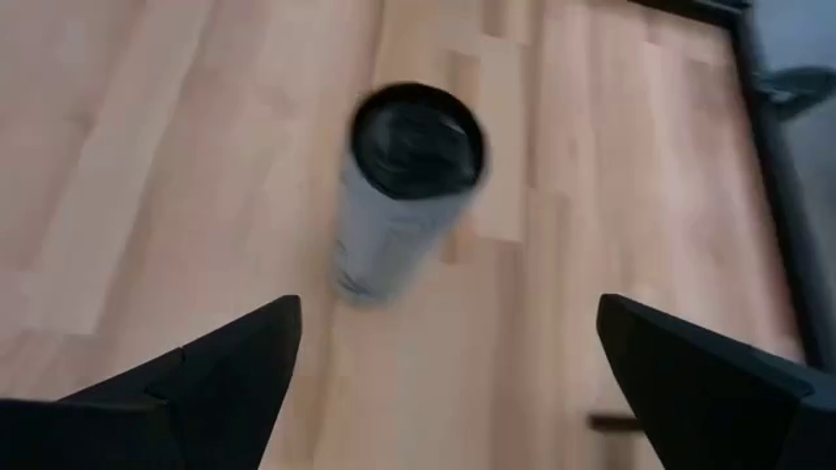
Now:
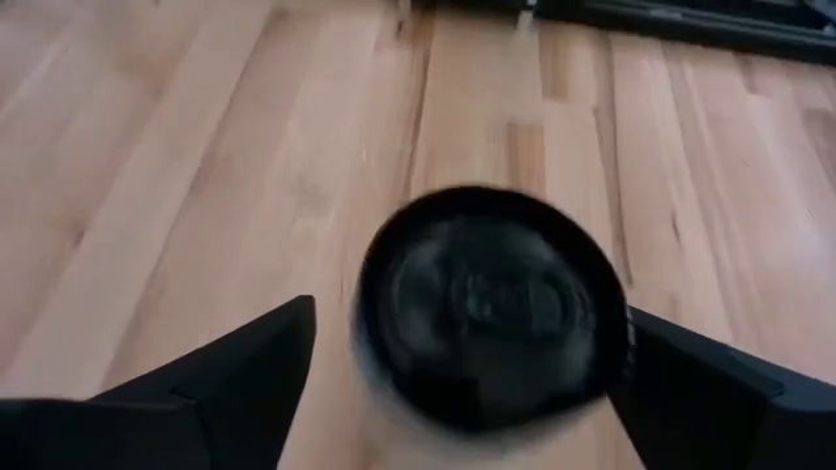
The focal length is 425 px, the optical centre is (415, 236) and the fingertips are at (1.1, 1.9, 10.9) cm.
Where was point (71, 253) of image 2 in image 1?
[81, 143]
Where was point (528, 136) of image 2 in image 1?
[466, 65]
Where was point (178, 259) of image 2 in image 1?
[175, 152]
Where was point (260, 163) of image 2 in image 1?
[241, 72]
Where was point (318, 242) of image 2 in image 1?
[292, 141]
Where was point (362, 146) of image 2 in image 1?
[328, 65]
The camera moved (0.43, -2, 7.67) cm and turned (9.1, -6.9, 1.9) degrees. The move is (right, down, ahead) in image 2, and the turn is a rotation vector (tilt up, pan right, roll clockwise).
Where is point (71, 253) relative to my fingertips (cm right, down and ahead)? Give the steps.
Match in image 1: (81, 143)
Lens distortion: small
Corrected for the turn = (81, 143) rotated by (-9.1, 6.9, -1.9) degrees = (161, 226)
Shift in x = 161 - 71 = 90 px
Pixels from centre = 161 - 415 = -254 px
Depth = (focal length · move right - pixels from centre · move ahead) / shift = (425 · 0.43 - (-254) · 7.67) / 90 = (182.75 - (-1948.18)) / 90 = 2130.93 / 90 = 23.7 cm
Right of the camera ≈ -19.5 cm
Down from the camera ≈ 1.0 cm
From the fingertips = (right, down, depth) - fingertips = (-19.5, 1.0, 23.7) - (1.1, 1.9, 10.9) = (-20.6, -0.9, 12.8) cm
Is that point where the fingertips would close? no
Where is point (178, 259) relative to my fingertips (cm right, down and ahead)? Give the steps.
Match in image 1: (175, 152)
Lens distortion: small
Corrected for the turn = (175, 152) rotated by (-9.1, 6.9, -1.9) degrees = (240, 230)
Shift in x = 240 - 178 = 62 px
Pixels from centre = 240 - 415 = -175 px
Depth = (focal length · move right - pixels from centre · move ahead) / shift = (425 · 0.43 - (-175) · 7.67) / 62 = (182.75 - (-1342.25)) / 62 = 1525 / 62 = 24.6 cm
Right of the camera = (x - centre x) · depth / focal length = (178 - 415) · 24.6 / 425 = -13.7 cm
Down from the camera = (y - centre y) · depth / focal length = (259 - 236) · 24.6 / 425 = 1.3 cm
From the fingertips = (right, down, depth) - fingertips = (-13.7, 1.3, 24.6) - (1.1, 1.9, 10.9) = (-14.8, -0.6, 13.7) cm
Is that point where the fingertips would close? no
